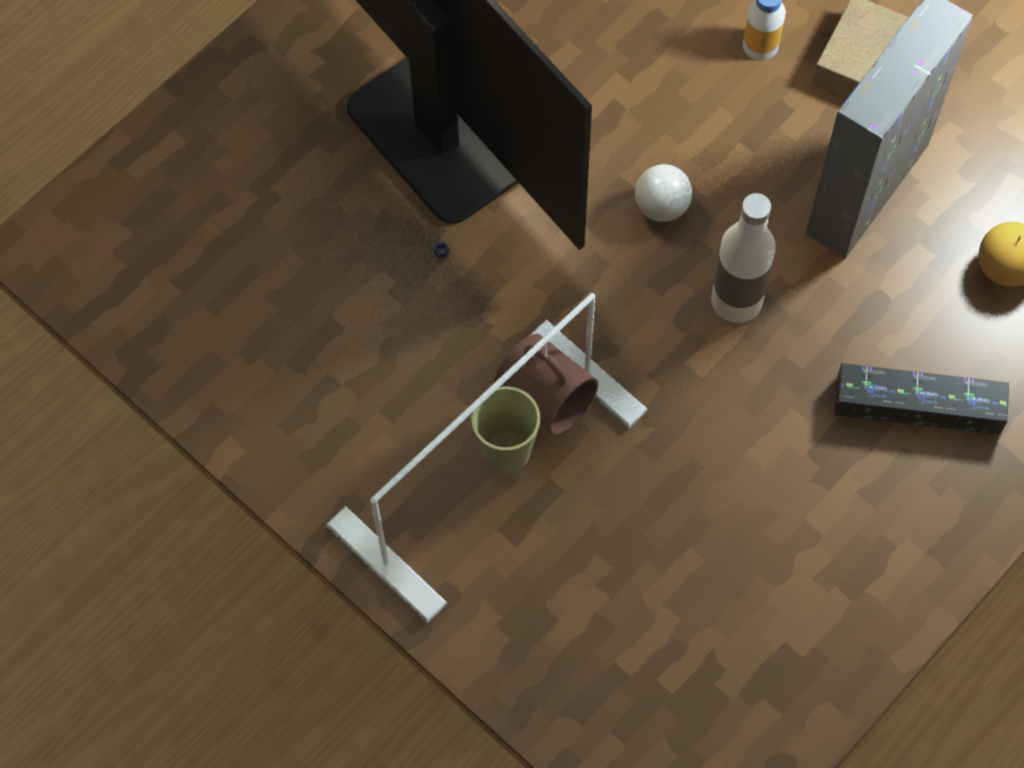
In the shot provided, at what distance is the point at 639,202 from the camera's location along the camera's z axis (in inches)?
96.90

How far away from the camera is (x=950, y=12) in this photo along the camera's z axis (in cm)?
227.7

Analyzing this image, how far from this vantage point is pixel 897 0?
102.97 inches

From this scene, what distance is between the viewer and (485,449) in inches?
86.45

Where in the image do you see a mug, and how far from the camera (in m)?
(551,384), 2.270 m

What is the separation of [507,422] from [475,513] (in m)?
0.145

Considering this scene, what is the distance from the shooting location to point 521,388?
2.285 meters

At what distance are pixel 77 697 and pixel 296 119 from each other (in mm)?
1100

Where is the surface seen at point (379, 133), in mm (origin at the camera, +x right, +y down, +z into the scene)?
(-159, -301, 2535)

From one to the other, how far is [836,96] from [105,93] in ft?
5.015

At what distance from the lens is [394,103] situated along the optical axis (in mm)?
2551

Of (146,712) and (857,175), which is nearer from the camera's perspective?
(857,175)

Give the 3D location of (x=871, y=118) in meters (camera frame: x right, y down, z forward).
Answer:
(0.380, -0.280, 2.225)

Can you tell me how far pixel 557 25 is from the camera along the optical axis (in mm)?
2605

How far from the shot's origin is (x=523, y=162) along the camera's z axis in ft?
7.792

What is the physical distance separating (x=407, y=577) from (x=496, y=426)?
20.0 cm

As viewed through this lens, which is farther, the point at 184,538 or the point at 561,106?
the point at 184,538

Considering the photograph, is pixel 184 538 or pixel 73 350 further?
pixel 184 538
